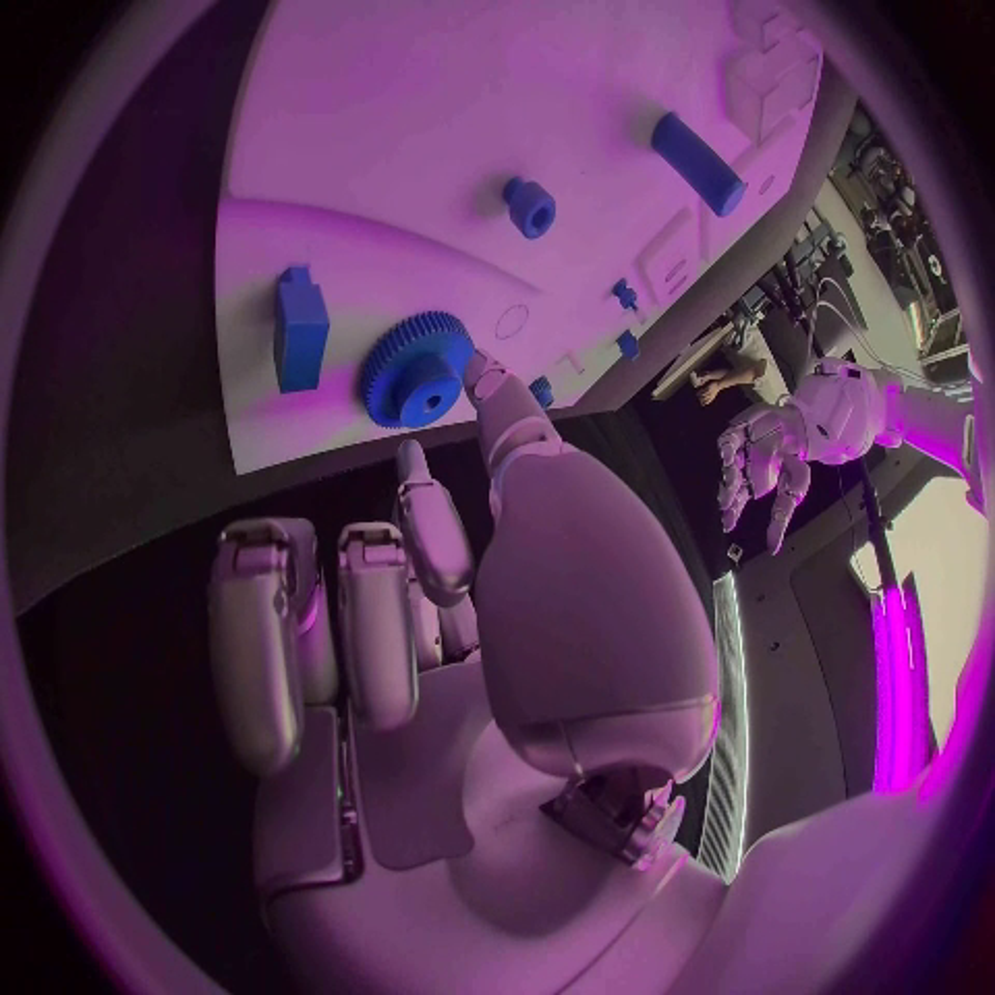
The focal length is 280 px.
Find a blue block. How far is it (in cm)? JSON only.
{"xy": [299, 330], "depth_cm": 6.1}
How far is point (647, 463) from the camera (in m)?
1.782
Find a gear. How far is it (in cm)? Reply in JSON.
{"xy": [415, 374], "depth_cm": 12.1}
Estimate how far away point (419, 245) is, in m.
0.086
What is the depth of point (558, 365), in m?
0.254
